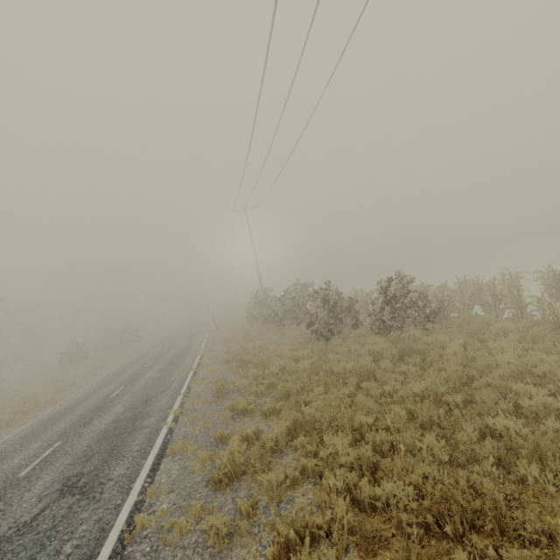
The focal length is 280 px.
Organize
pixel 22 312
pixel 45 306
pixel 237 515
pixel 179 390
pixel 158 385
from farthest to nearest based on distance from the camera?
pixel 45 306, pixel 22 312, pixel 158 385, pixel 179 390, pixel 237 515

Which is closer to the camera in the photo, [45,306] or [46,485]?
[46,485]

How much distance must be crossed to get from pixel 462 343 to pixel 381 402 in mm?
3897

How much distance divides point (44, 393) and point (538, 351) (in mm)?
26418

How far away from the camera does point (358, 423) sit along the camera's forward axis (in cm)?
611

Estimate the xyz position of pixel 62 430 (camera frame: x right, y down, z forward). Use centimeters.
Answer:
(-792, 550, 1020)

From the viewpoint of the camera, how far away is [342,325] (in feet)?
51.4

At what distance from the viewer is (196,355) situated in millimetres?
19000

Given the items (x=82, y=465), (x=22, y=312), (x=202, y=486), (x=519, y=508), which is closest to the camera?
(x=519, y=508)

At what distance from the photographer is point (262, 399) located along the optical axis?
9203mm

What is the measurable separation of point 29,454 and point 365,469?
34.0 feet

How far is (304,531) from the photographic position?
388 cm

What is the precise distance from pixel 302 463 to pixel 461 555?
2.74m

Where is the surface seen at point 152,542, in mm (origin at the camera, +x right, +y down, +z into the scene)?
(-2051, 4223, 4512)

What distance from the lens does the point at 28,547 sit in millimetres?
4781

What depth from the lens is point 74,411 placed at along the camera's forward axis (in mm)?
12391

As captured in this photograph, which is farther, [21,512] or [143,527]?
[21,512]

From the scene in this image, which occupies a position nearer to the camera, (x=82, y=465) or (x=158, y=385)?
(x=82, y=465)

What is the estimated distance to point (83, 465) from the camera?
722cm

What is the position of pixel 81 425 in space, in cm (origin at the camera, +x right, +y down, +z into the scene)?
(-724, 532, 1023)

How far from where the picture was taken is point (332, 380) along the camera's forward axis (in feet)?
28.9
